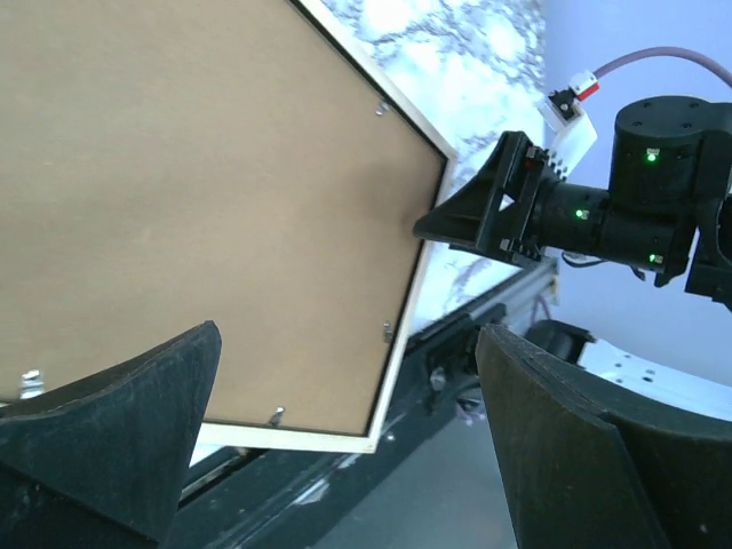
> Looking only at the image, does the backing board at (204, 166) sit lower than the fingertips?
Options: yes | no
no
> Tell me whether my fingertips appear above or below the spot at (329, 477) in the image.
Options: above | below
above
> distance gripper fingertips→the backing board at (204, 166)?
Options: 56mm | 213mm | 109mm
213mm
